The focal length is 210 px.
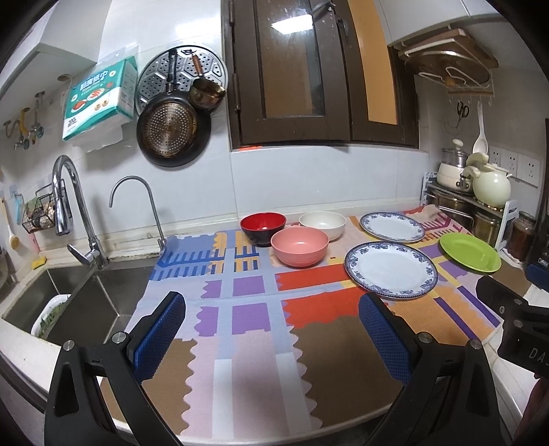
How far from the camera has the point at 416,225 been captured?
562mm

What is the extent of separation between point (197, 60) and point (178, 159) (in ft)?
0.966

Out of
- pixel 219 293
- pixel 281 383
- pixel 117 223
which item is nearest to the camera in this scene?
pixel 281 383

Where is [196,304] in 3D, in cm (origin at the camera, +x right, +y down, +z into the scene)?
(-14.0, 13.3, 36.1)

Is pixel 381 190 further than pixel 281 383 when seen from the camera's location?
Yes

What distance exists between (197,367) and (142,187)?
0.543 metres

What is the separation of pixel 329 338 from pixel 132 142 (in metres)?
0.693

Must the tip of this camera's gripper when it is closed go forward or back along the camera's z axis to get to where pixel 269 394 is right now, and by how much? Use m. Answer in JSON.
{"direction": "forward", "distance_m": 0.070}

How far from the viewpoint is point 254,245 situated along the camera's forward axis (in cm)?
55.9

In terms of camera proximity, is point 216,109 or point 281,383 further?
point 216,109

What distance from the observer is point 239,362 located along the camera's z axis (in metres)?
0.247

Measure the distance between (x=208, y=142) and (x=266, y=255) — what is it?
349mm

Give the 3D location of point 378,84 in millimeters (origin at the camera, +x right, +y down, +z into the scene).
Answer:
(401, -561, 572)

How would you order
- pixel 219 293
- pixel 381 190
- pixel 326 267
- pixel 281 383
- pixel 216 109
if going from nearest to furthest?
pixel 281 383 < pixel 219 293 < pixel 326 267 < pixel 216 109 < pixel 381 190

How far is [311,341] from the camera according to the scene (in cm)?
27.2

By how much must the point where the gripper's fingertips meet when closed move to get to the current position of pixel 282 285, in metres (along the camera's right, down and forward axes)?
(0.020, 0.067, 0.270)

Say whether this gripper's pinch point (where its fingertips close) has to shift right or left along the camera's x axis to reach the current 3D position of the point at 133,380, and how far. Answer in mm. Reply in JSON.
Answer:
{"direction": "left", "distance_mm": 43}

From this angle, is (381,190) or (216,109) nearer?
(216,109)

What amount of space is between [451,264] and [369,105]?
594mm

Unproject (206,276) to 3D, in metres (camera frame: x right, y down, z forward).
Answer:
(-0.145, 0.095, 0.444)

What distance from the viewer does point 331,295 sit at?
35.8cm

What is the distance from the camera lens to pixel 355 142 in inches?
25.61

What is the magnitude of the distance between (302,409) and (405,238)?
0.514 m

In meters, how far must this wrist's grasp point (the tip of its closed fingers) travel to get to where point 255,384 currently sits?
0.177

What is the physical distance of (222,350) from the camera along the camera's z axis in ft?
0.876

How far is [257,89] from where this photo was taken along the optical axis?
1.734ft

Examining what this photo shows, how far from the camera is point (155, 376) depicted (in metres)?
0.213
